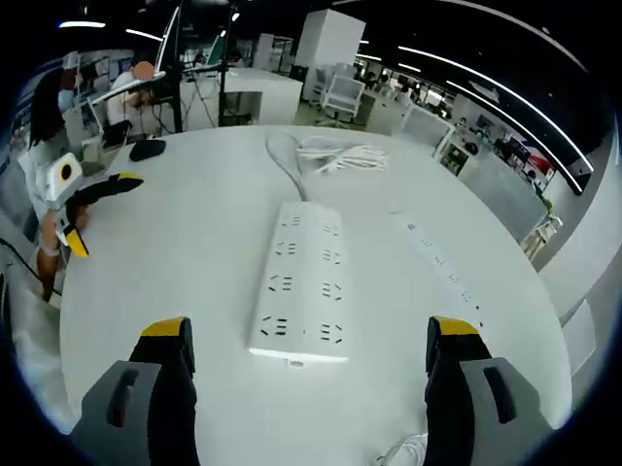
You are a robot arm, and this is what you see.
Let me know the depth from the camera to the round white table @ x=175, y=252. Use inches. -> 8.7
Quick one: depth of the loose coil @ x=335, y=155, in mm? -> 401
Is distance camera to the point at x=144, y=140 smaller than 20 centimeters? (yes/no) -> no
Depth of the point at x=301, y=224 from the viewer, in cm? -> 25.8
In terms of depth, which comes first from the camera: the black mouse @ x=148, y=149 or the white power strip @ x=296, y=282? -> white power strip
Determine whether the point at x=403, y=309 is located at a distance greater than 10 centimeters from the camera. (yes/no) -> yes
